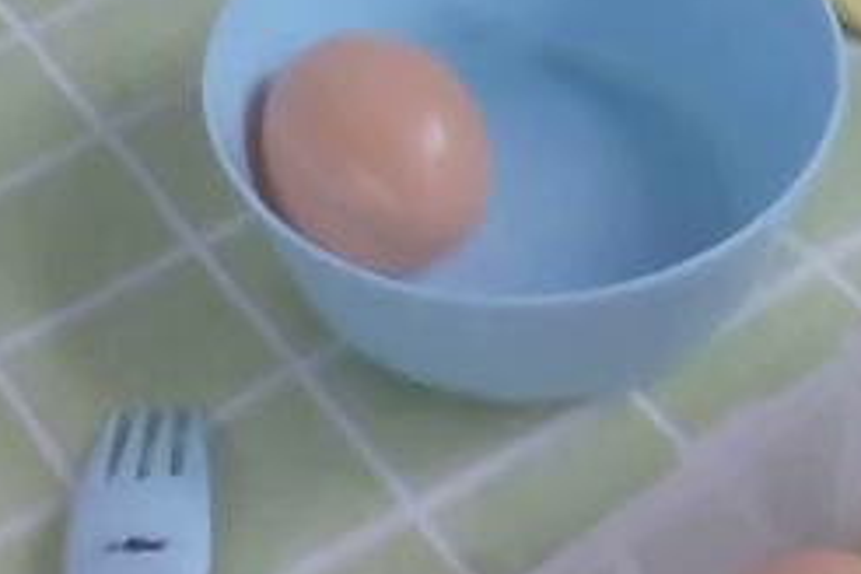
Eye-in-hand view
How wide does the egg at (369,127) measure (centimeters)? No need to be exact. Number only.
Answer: 5
